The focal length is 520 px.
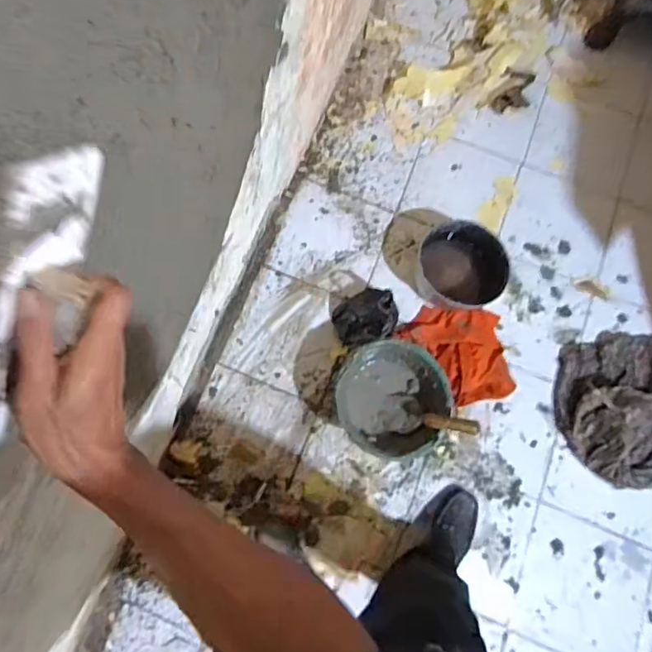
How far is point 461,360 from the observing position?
1.421m

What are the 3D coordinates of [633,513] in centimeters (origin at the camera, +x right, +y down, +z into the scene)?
(76.6, 45.8, 146.0)

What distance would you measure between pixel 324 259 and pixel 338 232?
0.308ft

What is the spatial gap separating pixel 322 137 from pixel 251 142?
2.556 ft

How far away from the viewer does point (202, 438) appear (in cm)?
139.3

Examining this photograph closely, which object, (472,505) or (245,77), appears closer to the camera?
(245,77)

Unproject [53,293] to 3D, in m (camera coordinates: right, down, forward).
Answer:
(-0.192, -0.024, 0.353)

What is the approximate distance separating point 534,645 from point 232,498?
2.594ft

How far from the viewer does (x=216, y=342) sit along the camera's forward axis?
4.710 feet

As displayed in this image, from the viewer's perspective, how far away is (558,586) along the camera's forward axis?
1.423 m

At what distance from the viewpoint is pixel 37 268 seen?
0.354 meters

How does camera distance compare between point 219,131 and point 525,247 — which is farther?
point 525,247

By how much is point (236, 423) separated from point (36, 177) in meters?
1.161

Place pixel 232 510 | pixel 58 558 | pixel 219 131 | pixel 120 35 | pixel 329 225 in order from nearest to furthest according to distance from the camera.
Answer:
pixel 120 35 → pixel 219 131 → pixel 58 558 → pixel 232 510 → pixel 329 225

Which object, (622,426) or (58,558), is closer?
(58,558)

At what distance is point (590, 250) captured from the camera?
1.582 metres

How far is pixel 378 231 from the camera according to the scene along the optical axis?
1545 mm

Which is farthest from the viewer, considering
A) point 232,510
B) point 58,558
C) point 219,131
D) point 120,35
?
point 232,510

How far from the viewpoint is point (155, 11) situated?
0.387 meters

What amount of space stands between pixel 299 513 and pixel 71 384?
3.651ft

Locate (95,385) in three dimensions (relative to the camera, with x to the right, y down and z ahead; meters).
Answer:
(-0.162, 0.040, 0.363)

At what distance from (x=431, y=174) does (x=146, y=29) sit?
1296mm

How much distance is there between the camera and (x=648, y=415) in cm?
146.4
